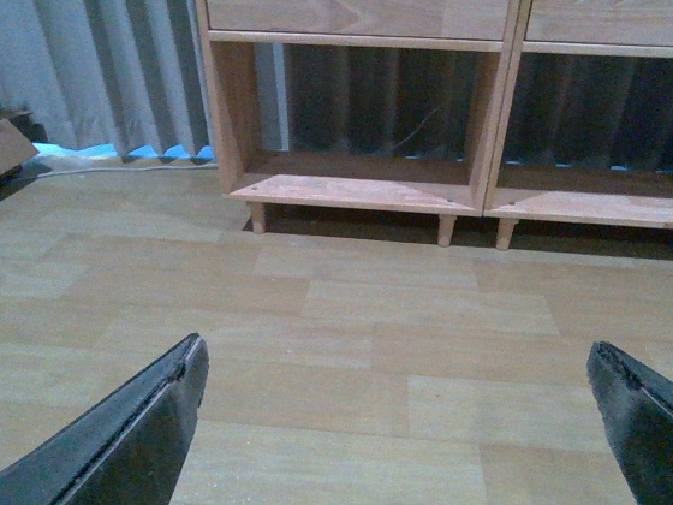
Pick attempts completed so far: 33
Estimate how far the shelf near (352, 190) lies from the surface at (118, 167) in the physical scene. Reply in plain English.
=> Straight-line distance, the surface at (118, 167) to the shelf near (352, 190): 792 millimetres.
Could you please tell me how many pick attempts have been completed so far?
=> So far, 33 pick attempts have been completed.
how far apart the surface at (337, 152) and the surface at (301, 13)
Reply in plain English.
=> The direct distance between the surface at (337, 152) and the surface at (301, 13) works out to 520 millimetres.
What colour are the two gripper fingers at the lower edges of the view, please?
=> Black or dark grey
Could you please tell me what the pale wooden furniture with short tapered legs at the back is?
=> Wooden shelving units
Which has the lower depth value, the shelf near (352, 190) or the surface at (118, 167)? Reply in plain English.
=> Between the shelf near (352, 190) and the surface at (118, 167), the lens is nearest to the shelf near (352, 190).
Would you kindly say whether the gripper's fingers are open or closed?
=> Open
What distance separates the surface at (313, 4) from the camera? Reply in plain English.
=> The distance from the camera to the surface at (313, 4) is 895 millimetres.
